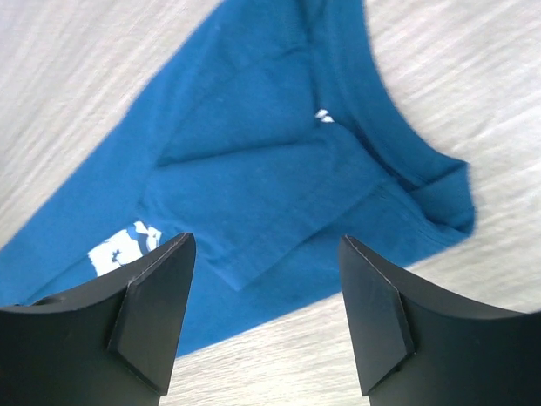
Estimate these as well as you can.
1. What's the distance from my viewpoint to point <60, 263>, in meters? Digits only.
0.418
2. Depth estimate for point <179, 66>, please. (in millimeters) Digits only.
282
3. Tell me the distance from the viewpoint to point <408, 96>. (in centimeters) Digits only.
20.7
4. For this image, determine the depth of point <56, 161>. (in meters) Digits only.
0.389
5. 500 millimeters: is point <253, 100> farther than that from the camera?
no
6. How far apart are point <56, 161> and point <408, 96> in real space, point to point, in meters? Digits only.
0.378
